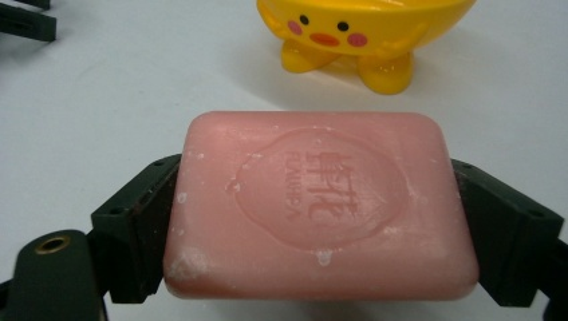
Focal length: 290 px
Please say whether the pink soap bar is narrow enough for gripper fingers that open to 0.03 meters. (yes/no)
No
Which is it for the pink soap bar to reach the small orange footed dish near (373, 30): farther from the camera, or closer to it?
farther
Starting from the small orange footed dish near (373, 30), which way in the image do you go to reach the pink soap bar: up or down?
down
